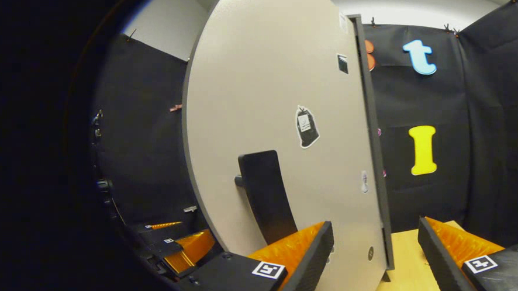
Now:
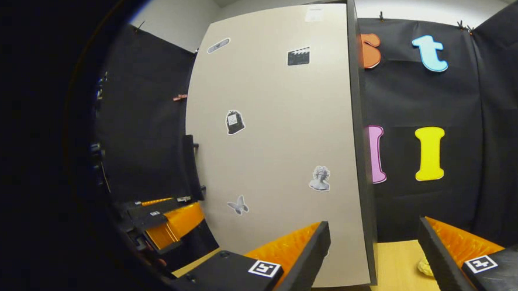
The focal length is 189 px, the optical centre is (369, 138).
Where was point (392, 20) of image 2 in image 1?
[384, 26]
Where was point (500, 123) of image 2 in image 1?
[485, 120]
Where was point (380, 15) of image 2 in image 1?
[372, 21]
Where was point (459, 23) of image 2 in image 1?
[446, 26]
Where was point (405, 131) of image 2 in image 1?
[400, 130]
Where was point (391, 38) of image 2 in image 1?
[383, 44]
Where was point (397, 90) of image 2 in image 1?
[391, 93]
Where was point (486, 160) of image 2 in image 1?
[474, 153]
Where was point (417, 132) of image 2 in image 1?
[411, 131]
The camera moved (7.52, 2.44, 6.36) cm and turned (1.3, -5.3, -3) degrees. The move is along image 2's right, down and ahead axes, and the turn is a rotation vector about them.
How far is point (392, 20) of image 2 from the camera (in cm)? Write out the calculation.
Match in image 1: (384, 26)
Lens distortion: too large to triangulate
Depth by eye ≈ 82.9 cm
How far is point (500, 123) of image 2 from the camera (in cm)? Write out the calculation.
Match in image 1: (485, 120)
Lens distortion: too large to triangulate
Depth by eye ≈ 71.7 cm
